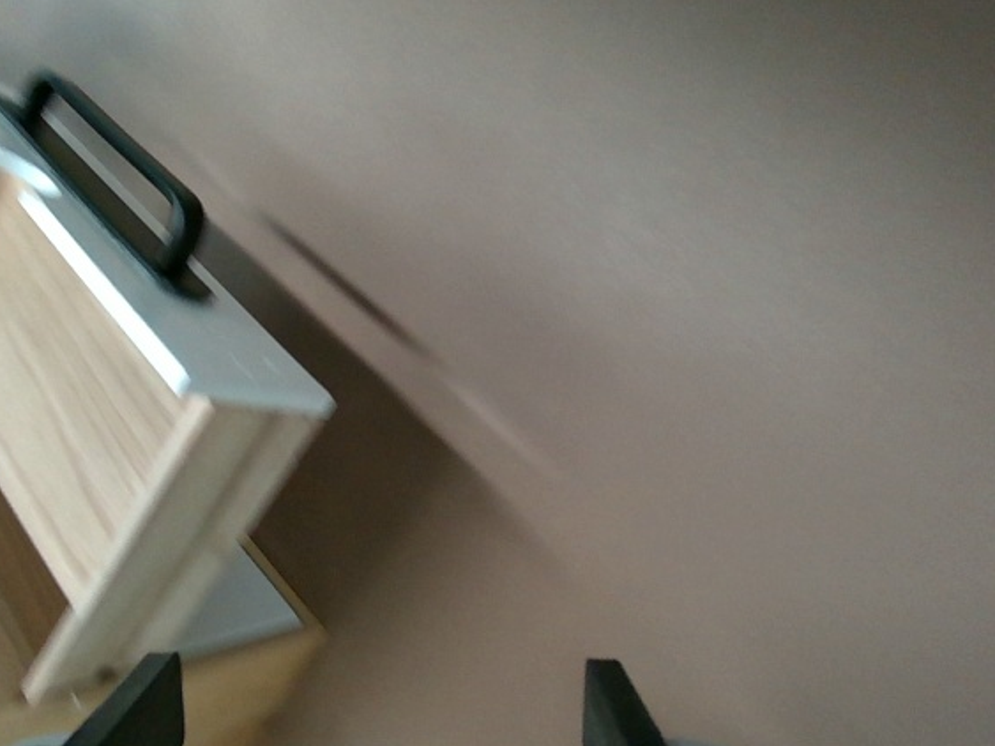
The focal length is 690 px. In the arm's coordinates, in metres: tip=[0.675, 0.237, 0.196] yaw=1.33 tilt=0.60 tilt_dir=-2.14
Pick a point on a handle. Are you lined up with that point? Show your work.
Handle: pixel (50, 85)
Spot straight below the gripper: (622, 571)
Offset right in the image ≈ -0.241 m
Offset up in the image ≈ 0.245 m
Image right, in the arm's axes = (cos(yaw), sin(yaw)) = (cos(1.33), sin(1.33)) = (0.238, 0.971)
Image up, in the arm's axes = (-sin(yaw), cos(yaw)) = (-0.971, 0.238)
Move = offset right × image right + offset up × image up = -0.241 × (0.238, 0.971) + 0.245 × (-0.971, 0.238) = (-0.295, -0.176) m
New position = tip + move = (0.675, 0.237) + (-0.295, -0.176) = (0.380, 0.061) m
Distance to move = √((-0.295)² + (-0.176)²) = 0.344 m
Lined up (within 0.02 m)? 0.344 ≥ 0.02, so no
